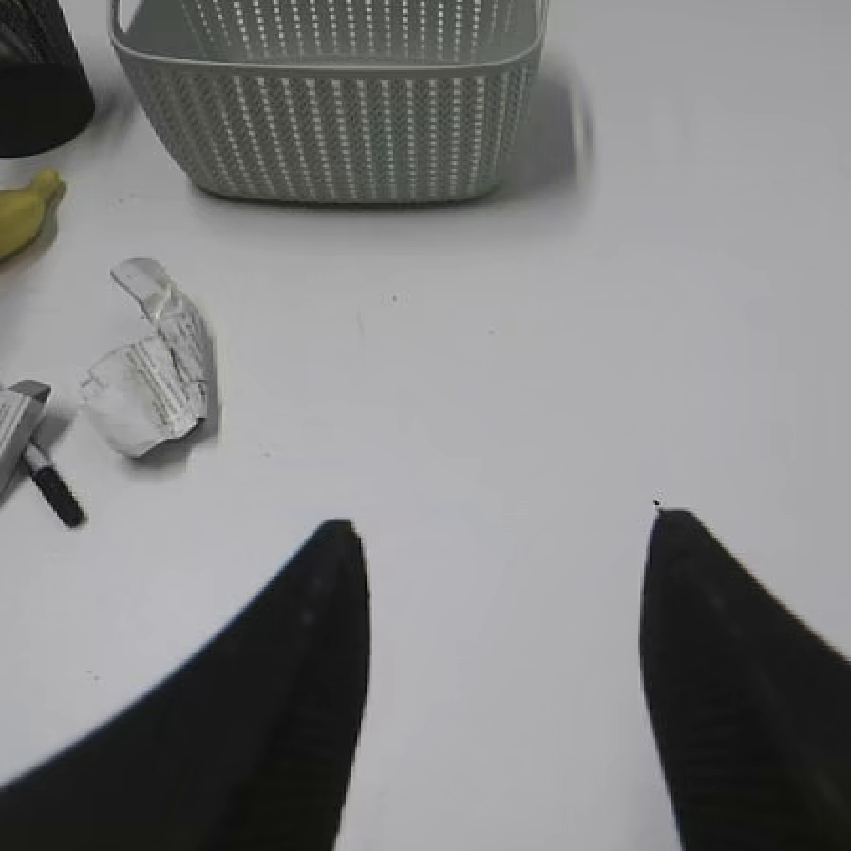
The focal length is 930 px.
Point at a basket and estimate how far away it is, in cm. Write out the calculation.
Pixel: (291, 86)
Opposite edges: (133, 88), (530, 88)
Size in the image = 530 - 133 = 397 px
Physical size ≈ 18.3 cm
Distance = focal length × physical size / size in the image = 930 × 18.3 / 397 = 42.9 cm
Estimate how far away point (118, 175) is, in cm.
49.6
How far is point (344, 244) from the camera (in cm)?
47.0
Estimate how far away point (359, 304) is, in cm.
44.4
